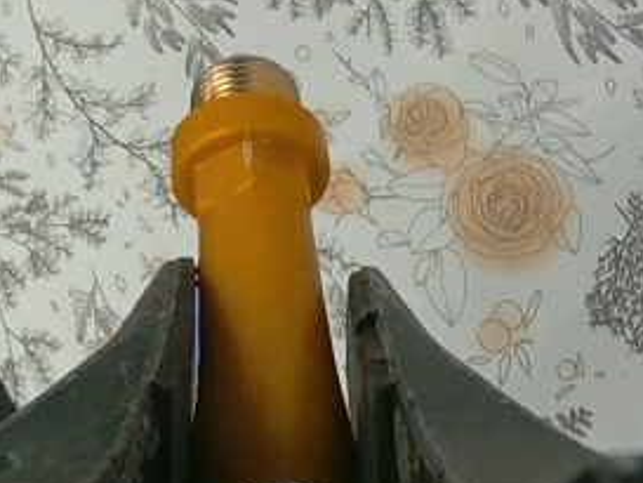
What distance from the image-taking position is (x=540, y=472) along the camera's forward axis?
0.07m

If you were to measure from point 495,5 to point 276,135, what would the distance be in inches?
8.04

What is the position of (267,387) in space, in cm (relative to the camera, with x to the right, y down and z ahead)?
(-0.7, 1.9, 12.0)

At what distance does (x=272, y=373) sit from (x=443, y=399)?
3.4 centimetres

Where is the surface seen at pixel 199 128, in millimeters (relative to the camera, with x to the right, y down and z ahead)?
(-20, -19, 150)

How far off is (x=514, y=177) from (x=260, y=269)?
19.4cm

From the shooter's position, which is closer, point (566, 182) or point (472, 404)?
point (472, 404)

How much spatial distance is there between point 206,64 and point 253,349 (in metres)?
0.24

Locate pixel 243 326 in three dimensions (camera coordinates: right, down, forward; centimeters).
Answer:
(-1.1, 1.1, 12.6)

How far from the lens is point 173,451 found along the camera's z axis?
9.5 cm

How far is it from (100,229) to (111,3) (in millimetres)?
96

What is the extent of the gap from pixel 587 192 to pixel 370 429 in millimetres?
218

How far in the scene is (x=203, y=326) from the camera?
0.428ft

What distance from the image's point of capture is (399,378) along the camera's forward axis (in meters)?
0.10

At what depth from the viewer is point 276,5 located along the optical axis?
1.148 ft

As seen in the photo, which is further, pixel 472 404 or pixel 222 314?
pixel 222 314

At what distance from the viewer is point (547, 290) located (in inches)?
11.77

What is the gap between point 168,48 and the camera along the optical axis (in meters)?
0.36

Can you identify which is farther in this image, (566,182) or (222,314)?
(566,182)

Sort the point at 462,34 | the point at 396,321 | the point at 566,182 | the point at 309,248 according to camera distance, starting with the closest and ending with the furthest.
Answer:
the point at 396,321 → the point at 309,248 → the point at 566,182 → the point at 462,34

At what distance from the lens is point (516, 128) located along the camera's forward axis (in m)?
0.32

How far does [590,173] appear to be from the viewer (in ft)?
1.00

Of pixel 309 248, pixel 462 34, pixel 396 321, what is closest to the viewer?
pixel 396 321
